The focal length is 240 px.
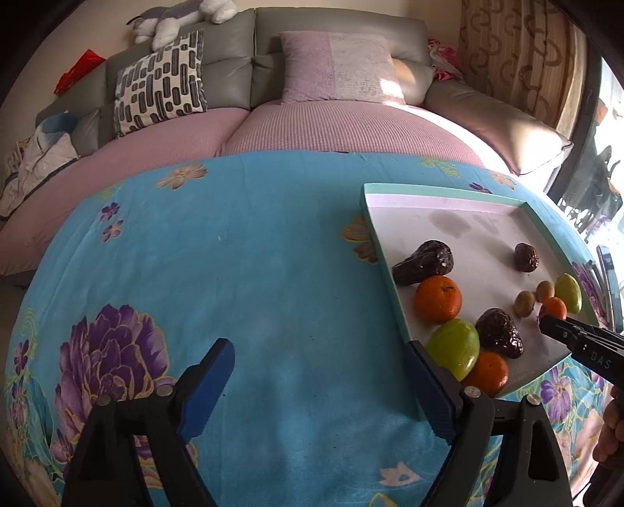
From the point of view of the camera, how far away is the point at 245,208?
262 millimetres

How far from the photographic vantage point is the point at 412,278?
18.2 centimetres

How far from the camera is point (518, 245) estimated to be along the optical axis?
8.34 inches

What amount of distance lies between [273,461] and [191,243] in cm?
21.5

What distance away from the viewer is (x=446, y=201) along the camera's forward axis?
265mm

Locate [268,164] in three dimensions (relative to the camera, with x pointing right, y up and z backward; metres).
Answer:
(-0.071, 0.164, -0.326)

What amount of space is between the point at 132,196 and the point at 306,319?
1.131 ft

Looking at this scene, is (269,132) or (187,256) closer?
(187,256)

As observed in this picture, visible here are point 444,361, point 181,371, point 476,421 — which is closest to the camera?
point 476,421

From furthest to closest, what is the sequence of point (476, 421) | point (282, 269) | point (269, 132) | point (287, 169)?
point (269, 132) > point (287, 169) > point (282, 269) > point (476, 421)

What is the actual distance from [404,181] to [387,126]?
24.9 centimetres

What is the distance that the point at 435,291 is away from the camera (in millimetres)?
160

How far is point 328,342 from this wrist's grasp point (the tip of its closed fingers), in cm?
4.3

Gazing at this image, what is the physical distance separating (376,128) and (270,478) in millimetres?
581

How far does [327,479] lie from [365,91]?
0.858 metres

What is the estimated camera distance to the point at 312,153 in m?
0.351

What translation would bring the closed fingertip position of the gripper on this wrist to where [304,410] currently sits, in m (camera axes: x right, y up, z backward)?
(-0.008, -0.054, -0.008)

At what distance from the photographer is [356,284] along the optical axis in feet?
0.665

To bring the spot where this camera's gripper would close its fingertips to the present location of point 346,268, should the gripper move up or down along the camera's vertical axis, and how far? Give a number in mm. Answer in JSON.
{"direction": "up", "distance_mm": 41}

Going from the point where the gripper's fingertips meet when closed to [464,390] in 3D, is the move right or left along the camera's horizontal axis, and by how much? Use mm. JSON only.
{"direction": "right", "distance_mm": 54}

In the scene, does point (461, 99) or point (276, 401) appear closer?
point (276, 401)

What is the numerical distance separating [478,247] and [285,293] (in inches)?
8.81

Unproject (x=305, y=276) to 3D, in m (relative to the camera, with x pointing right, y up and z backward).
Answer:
(-0.010, -0.001, -0.207)

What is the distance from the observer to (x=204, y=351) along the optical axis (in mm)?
160

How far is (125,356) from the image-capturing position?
0.478 ft

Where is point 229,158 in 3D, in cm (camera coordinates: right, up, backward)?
(-14.5, 19.5, -34.6)

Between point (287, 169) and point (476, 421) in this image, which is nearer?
point (476, 421)
